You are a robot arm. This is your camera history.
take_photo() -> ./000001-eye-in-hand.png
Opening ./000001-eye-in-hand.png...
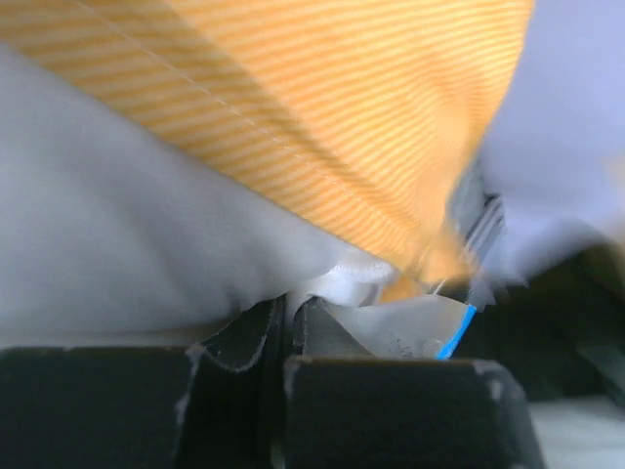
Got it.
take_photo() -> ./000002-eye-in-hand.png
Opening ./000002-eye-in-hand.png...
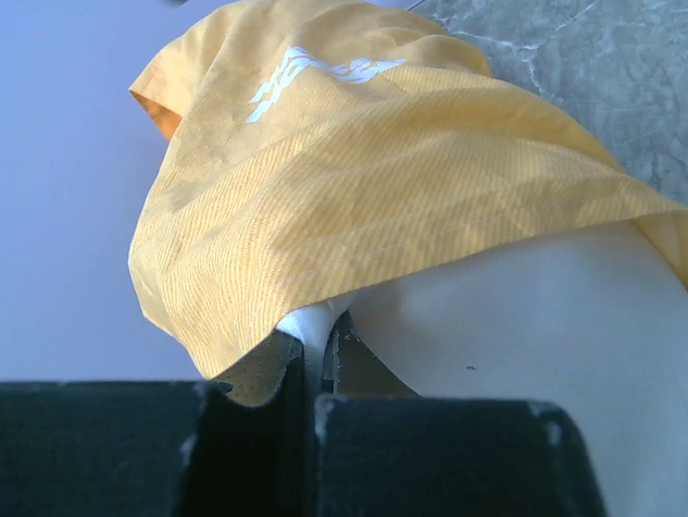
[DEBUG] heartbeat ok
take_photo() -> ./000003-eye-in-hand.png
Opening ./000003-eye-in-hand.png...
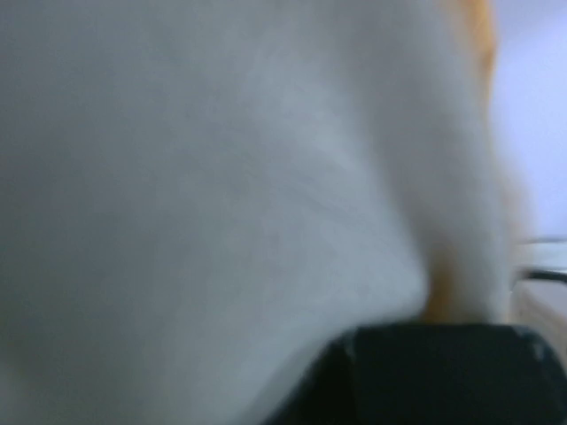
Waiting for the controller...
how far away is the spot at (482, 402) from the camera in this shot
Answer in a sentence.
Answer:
It's 2.9 centimetres away.
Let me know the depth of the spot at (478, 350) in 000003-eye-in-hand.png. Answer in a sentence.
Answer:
Its depth is about 3.2 centimetres.
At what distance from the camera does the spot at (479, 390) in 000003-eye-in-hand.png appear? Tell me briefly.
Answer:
Somewhere near 3.0 centimetres.
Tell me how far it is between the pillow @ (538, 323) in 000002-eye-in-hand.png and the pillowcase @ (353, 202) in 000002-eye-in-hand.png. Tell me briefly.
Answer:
8.7 centimetres or so.
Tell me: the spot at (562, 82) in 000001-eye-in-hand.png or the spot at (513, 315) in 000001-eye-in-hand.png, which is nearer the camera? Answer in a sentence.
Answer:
The spot at (513, 315) in 000001-eye-in-hand.png is closer to the camera.
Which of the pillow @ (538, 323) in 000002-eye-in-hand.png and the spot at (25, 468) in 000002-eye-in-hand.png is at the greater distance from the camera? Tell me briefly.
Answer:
The pillow @ (538, 323) in 000002-eye-in-hand.png, I'd say.
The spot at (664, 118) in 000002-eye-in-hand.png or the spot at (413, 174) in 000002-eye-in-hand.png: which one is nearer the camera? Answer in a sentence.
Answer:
I'd say the spot at (413, 174) in 000002-eye-in-hand.png.
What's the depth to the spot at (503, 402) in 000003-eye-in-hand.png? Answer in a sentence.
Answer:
It's about 2.9 centimetres away.
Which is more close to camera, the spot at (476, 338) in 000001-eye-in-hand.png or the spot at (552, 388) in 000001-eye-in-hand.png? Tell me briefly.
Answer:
the spot at (552, 388) in 000001-eye-in-hand.png
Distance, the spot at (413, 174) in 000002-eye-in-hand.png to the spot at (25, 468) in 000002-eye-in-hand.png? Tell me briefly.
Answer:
14.0 centimetres or so.
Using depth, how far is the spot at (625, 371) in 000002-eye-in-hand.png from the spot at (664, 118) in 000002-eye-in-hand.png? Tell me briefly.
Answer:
Around 28.8 centimetres, point to point.
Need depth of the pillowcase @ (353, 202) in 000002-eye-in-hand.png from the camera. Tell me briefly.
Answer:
About 14.2 centimetres from the camera.
